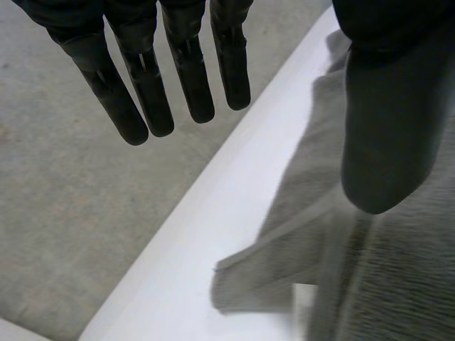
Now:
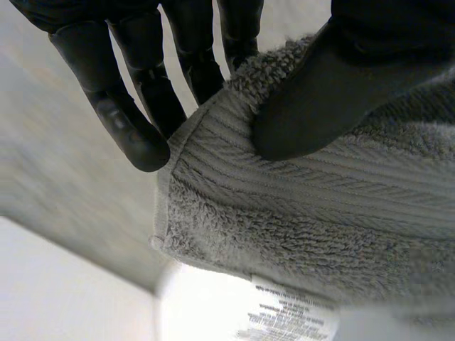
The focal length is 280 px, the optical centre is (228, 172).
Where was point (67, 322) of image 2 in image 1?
out of view
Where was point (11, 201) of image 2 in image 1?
out of view
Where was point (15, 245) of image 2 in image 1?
out of view
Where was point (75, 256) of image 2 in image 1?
out of view
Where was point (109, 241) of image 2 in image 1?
[25, 295]
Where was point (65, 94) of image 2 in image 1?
out of view
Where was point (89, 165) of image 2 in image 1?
[8, 221]
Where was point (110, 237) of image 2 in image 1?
[26, 291]
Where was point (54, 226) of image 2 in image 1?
out of view
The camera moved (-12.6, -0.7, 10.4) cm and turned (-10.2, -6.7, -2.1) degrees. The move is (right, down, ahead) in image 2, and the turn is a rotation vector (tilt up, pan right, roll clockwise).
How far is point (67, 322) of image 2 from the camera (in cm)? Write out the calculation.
Match in image 1: out of view, so can't triangulate
Estimated depth ~ 43.1 cm
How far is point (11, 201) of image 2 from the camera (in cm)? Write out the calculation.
Match in image 1: out of view, so can't triangulate
Estimated depth ~ 53.0 cm
